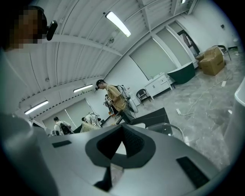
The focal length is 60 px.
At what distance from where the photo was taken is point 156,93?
2.375 m

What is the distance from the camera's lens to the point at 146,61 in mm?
2595

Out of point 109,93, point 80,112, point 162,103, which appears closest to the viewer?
point 109,93

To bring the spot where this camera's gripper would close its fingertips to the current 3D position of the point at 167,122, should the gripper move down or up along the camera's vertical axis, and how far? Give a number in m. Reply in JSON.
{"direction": "down", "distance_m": 0.118}

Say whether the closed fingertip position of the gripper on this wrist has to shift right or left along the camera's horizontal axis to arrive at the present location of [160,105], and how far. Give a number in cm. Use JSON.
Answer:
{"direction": "right", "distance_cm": 129.8}

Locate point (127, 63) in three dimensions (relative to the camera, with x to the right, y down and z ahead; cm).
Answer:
(24.5, -192.3, 305.6)

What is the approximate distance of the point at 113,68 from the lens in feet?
11.459

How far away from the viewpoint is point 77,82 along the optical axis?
7.767 ft

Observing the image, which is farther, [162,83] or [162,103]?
[162,83]

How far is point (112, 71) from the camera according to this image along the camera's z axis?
3615 millimetres

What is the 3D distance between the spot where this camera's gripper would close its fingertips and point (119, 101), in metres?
1.129

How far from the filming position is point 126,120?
0.617 m

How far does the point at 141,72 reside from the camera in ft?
9.473

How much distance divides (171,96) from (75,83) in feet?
13.326

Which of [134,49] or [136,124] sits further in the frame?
[134,49]

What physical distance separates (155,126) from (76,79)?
3.330m

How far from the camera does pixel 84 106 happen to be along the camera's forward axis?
166.80 inches

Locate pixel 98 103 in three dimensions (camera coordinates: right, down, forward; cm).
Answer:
(-218.1, 61.2, 490.8)

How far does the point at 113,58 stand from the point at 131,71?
1256 millimetres

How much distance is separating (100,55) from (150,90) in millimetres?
2687

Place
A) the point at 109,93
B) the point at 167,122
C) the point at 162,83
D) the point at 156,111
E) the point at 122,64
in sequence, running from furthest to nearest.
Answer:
the point at 122,64
the point at 162,83
the point at 109,93
the point at 156,111
the point at 167,122

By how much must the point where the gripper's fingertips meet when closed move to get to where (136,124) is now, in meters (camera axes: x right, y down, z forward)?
(0.147, 0.218, 0.421)

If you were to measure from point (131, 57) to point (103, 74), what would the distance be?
2.100m

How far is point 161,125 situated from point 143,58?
3.284 metres

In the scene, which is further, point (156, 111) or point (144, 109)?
point (144, 109)

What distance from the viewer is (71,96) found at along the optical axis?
3.364m

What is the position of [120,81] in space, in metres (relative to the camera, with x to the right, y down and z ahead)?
(-0.144, -0.933, 3.621)
